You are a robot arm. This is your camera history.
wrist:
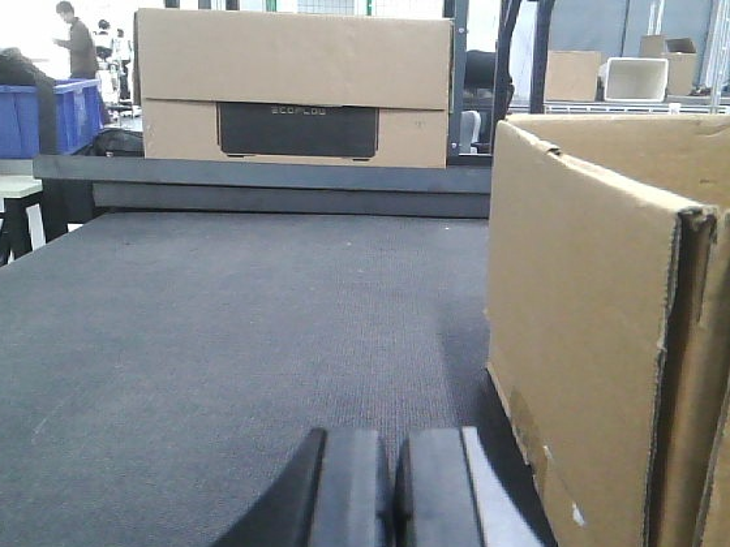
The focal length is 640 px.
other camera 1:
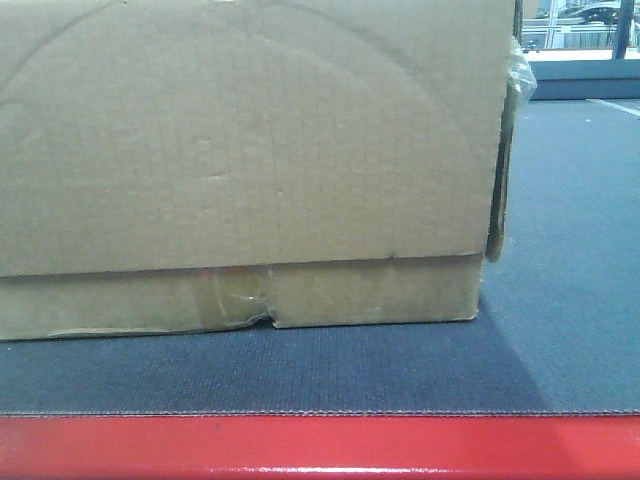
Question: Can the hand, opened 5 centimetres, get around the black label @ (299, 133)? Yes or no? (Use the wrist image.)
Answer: no

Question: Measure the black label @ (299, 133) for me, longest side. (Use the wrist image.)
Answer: Best guess, 25 centimetres.

